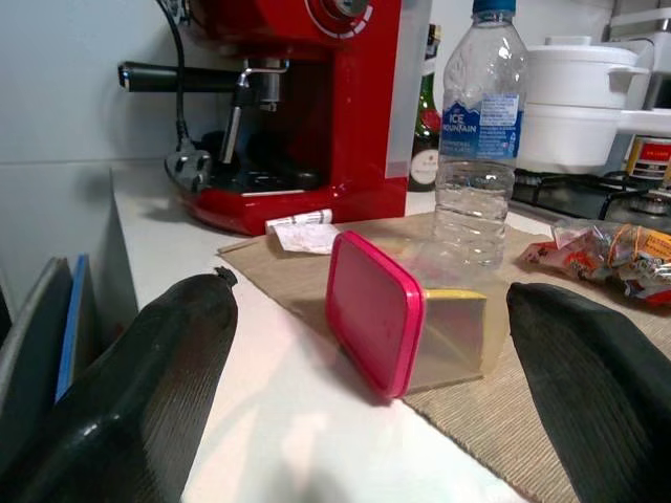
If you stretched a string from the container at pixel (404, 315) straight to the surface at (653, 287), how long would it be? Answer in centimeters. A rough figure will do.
24
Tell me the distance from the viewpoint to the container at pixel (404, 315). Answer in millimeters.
188
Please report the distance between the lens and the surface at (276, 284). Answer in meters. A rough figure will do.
0.35
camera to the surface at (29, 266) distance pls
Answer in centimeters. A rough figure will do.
54
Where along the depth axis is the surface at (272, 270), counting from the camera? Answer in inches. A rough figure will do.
14
